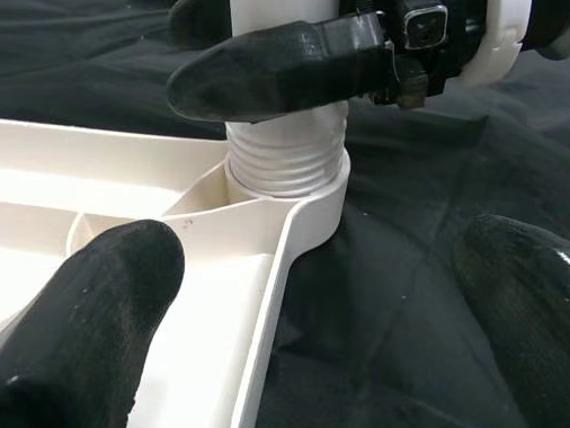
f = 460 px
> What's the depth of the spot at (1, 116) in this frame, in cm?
28.4
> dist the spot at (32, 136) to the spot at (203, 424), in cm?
16.9
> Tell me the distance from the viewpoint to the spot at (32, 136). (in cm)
22.5
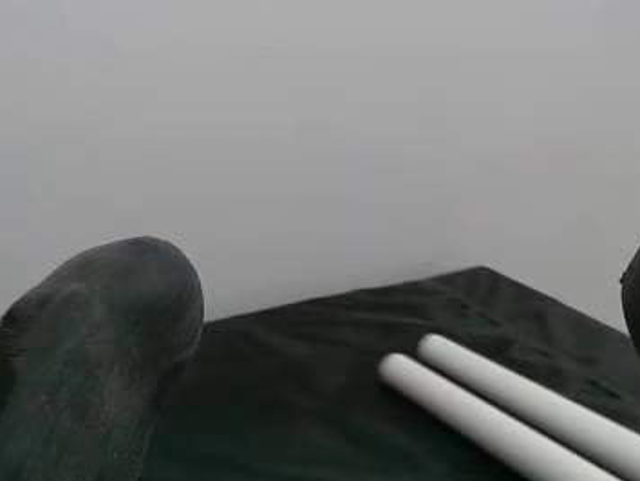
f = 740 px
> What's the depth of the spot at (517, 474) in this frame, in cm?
50.5
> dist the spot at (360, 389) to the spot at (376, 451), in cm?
7.9
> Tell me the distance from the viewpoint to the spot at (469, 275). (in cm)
87.4
